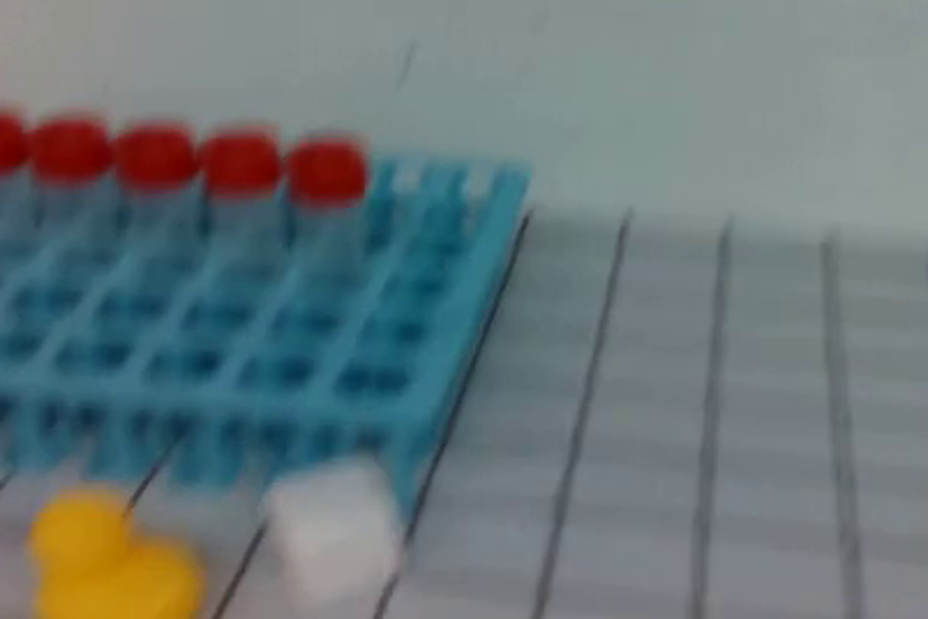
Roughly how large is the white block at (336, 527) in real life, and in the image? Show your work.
Actual span ≈ 3.9 cm
Edge pixels: (317, 468), (356, 589)
Apparent span = √((356 - 317)² + (589 - 468)²) = 127 px
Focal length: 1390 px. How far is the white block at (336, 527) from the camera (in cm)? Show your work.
Distance from the camera = focal length × actual span / apparent span = 1390 × 3.9 / 127 = 42.7 cm
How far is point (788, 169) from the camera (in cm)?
66.7
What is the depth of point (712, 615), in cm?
43.6
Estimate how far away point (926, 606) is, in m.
0.443
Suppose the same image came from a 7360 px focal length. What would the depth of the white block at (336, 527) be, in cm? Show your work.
Distance from the camera = focal length × actual span / apparent span = 7360 × 3.9 / 127 = 226.0 cm
